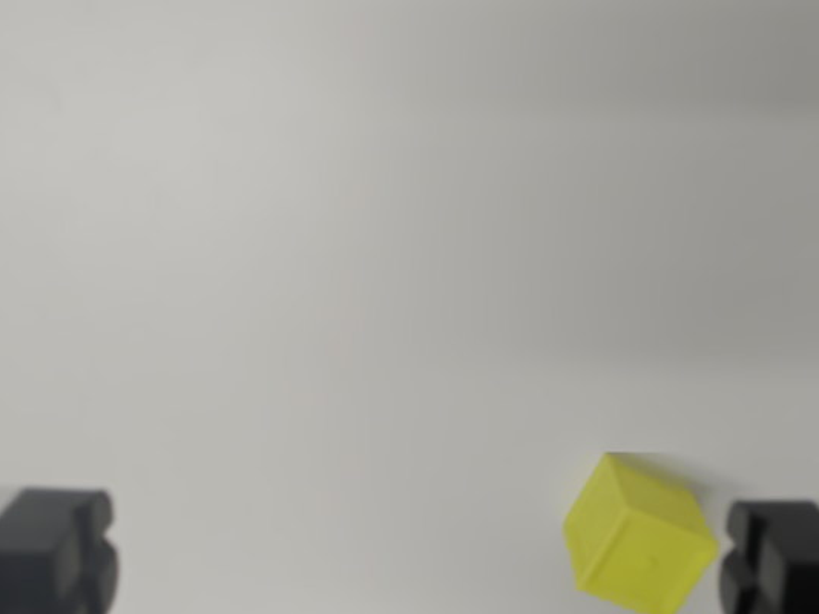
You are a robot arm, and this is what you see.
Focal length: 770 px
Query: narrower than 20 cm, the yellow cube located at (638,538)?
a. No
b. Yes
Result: b.
